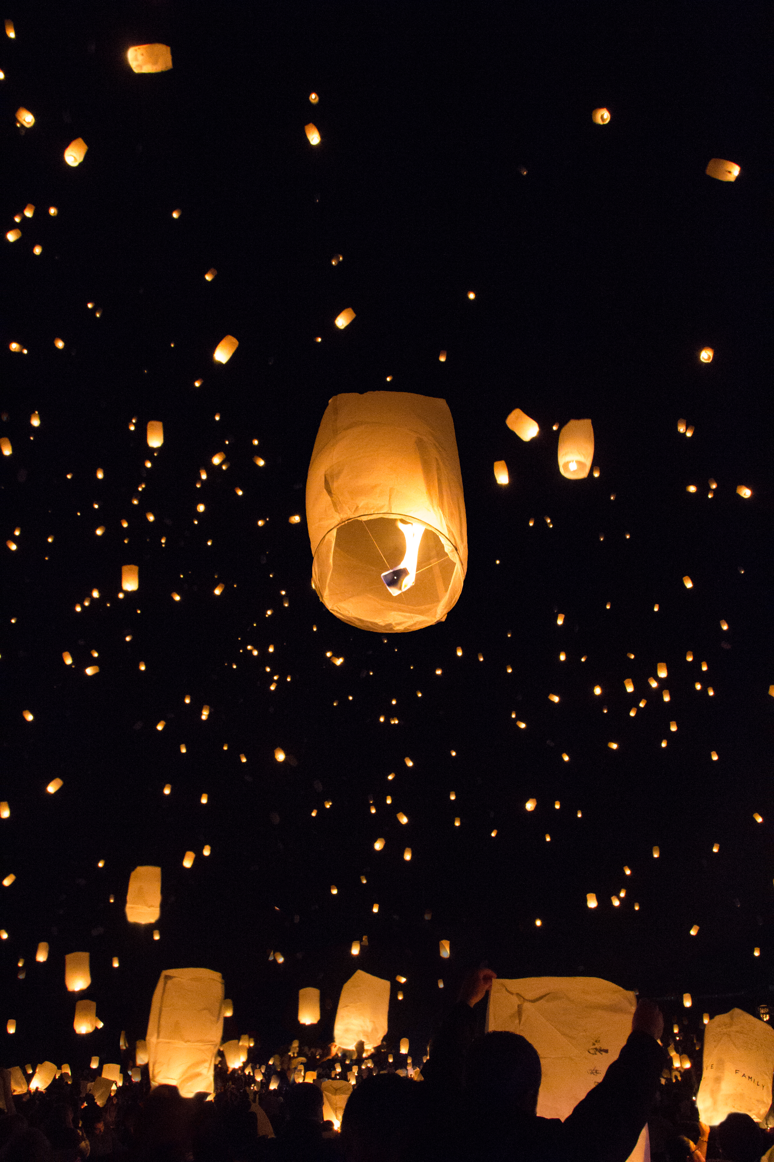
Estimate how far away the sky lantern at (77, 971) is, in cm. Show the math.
Edges: (76, 952), (78, 991)
Real span ≈ 37.7 cm
Apparent span = √((78 − 76)² + (991 − 952)²) = 39 px
Focal length ≈ 770 px
Distance from the camera = focal length × real span ÷ apparent span = 770 × 37.7 ÷ 39 = 744.3 cm
